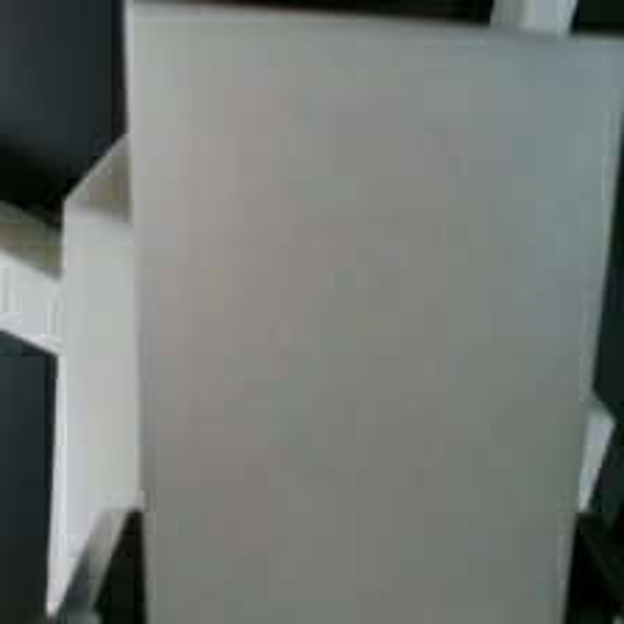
Would you say the spot at (12, 355) sits under 400 millimetres away from the camera? Reply YES or NO. -> YES
For this image, determine the depth of the spot at (4, 444). (Unit: millimetres) -> 232
By how much does the camera's distance to the spot at (4, 527) exceed its distance to the spot at (18, 48)? (Unit: millimetres) -> 46
